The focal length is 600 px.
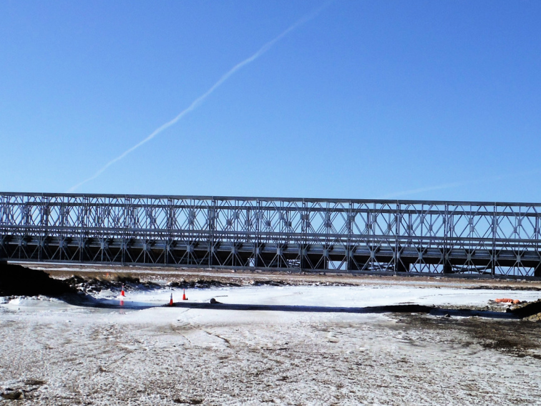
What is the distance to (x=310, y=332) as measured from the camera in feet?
77.3

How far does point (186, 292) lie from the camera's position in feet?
162

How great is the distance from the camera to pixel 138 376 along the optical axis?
14361 millimetres

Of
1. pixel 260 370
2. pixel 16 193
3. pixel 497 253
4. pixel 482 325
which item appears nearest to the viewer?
pixel 260 370

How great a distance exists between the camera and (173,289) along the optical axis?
51601 mm

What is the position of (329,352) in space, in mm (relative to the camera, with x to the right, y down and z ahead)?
(1800, 4573, 18400)

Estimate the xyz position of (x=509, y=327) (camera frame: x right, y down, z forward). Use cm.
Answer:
(1103, 575, 2737)

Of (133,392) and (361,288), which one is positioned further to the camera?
(361,288)

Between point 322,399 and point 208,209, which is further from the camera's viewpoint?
point 208,209

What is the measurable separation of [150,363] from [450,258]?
24562mm

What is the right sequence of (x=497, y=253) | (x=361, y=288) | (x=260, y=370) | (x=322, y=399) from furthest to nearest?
(x=361, y=288) → (x=497, y=253) → (x=260, y=370) → (x=322, y=399)

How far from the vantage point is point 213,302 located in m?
38.2

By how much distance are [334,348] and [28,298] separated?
22237 mm

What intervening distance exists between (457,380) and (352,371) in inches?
101

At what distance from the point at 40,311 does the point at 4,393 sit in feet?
62.7

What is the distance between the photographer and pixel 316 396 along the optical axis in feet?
40.8

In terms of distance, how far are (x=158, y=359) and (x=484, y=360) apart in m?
9.39

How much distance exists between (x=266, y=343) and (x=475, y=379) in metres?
7.56

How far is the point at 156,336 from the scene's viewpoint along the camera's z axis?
21620 millimetres

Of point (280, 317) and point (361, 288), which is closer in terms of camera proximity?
point (280, 317)

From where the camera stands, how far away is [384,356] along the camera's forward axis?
17.7m

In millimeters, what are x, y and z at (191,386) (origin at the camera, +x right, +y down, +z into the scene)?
(-1713, 4029, 13337)

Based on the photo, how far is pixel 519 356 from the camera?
722 inches
